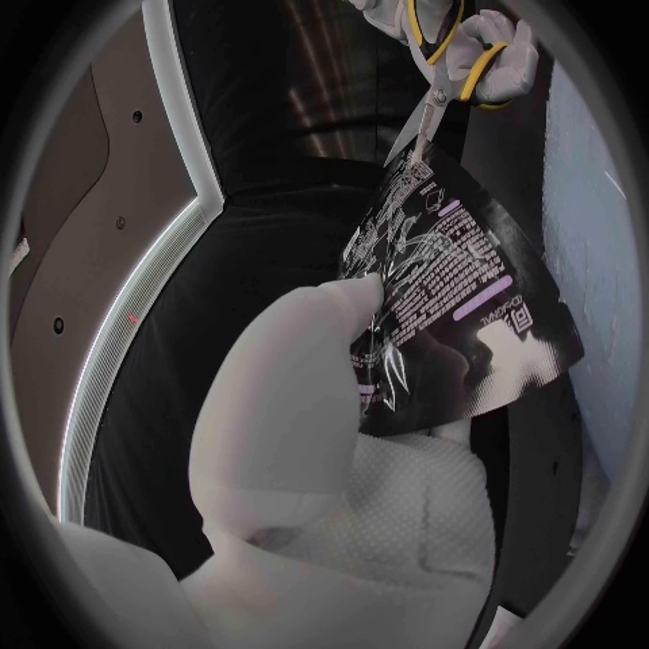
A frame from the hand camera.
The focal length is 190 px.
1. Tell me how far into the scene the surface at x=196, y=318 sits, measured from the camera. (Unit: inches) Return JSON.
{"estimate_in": 30.7}
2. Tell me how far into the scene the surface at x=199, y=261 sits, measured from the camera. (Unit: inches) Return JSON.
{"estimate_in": 39.1}
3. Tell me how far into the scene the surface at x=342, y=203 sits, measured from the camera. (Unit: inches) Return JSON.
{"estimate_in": 39.7}
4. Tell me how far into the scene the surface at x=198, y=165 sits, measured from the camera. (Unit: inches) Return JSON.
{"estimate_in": 36.5}
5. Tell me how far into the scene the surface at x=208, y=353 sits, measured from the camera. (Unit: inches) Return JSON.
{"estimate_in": 26.8}
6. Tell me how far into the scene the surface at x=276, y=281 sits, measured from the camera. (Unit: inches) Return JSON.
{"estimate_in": 31.5}
